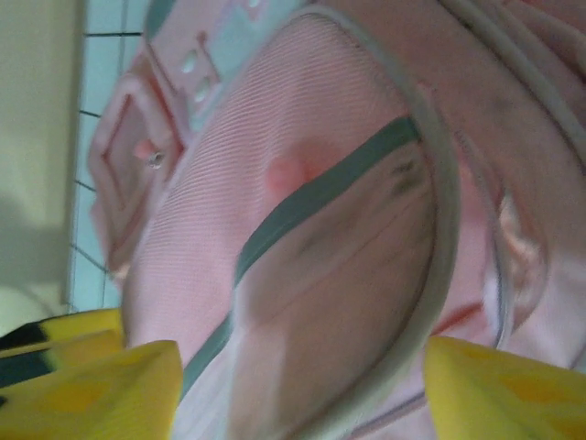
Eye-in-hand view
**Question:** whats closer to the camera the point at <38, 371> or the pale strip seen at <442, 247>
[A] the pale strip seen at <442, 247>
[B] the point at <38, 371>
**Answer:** [A] the pale strip seen at <442, 247>

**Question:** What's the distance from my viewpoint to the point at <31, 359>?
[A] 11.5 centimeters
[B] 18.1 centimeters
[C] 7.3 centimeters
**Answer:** [B] 18.1 centimeters

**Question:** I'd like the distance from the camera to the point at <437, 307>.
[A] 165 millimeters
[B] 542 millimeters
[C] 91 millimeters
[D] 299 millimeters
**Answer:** [C] 91 millimeters

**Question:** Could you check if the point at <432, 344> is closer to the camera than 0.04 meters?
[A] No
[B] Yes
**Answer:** [A] No

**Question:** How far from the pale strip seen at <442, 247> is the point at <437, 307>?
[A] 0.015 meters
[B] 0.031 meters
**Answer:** [A] 0.015 meters

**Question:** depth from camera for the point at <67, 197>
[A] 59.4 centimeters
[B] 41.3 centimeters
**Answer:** [A] 59.4 centimeters

